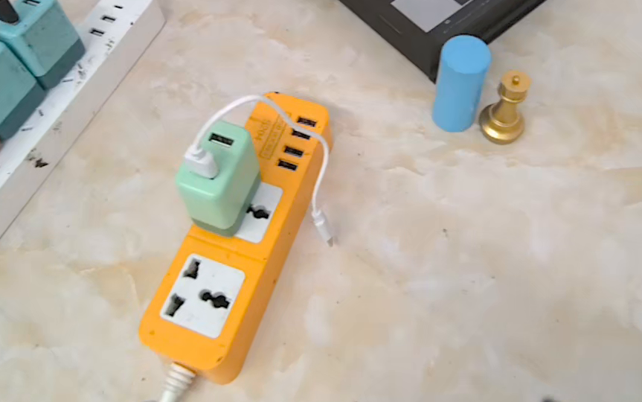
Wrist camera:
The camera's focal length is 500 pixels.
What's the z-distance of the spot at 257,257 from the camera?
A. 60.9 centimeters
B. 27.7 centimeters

B

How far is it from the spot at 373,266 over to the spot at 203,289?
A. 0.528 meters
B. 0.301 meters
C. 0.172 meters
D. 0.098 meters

D

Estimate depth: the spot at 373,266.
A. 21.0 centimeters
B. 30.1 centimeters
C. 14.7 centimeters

B

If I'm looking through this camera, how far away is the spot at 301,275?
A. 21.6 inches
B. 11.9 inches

B

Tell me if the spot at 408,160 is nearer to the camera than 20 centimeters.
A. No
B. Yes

A

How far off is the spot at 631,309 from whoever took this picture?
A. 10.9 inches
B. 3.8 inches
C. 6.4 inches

A

